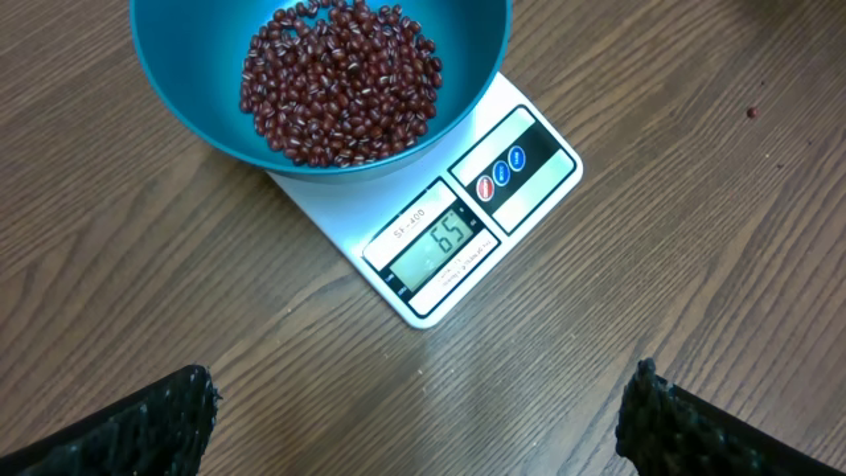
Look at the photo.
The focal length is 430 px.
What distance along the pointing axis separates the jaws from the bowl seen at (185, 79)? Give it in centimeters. About 14.2 centimeters.
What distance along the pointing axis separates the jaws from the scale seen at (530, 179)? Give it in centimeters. About 18.9 centimeters.
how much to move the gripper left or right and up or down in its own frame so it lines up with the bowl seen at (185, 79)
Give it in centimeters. The alignment correction needed for the bowl seen at (185, 79) in gripper coordinates is 11.2 centimeters to the left and 5.1 centimeters up.
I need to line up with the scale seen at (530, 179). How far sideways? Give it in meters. For the scale seen at (530, 179): 0.067 meters to the right.
